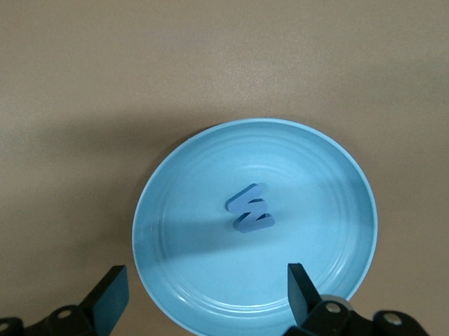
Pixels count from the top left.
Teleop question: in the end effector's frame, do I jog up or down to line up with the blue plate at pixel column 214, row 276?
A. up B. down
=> B.
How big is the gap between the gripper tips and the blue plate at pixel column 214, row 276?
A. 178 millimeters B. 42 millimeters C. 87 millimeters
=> C.
